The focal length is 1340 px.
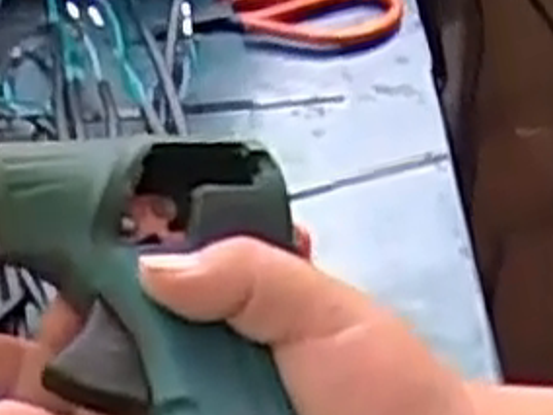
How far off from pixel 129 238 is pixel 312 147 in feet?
0.559

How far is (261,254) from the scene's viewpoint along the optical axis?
1.138 feet

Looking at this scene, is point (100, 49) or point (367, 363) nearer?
point (367, 363)

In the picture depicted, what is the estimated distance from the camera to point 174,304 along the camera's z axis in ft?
1.121

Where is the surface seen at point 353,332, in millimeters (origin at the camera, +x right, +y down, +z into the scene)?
(19, 32, 344)

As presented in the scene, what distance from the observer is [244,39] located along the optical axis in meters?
0.569

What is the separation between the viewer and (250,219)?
0.368 meters

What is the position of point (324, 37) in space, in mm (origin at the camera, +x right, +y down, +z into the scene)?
(20, -73, 572)

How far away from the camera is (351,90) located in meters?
0.549

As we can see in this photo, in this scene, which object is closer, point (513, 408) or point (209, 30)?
point (513, 408)

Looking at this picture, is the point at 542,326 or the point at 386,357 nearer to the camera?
the point at 386,357

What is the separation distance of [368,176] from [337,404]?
0.588ft

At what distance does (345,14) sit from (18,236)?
264 millimetres

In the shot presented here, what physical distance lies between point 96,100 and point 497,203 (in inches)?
18.02

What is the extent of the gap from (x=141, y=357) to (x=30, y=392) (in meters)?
0.034

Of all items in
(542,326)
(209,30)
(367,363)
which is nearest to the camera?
(367,363)

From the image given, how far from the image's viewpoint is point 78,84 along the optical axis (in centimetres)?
53.1

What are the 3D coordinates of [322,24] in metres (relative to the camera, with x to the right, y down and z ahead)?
(0.020, -0.079, 0.575)

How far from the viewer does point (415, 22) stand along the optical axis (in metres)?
0.576

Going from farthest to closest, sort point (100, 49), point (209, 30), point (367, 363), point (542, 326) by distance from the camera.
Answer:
point (542, 326)
point (209, 30)
point (100, 49)
point (367, 363)

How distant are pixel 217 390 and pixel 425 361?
0.055 metres

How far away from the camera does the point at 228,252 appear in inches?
13.53

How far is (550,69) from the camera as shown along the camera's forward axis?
89.3cm
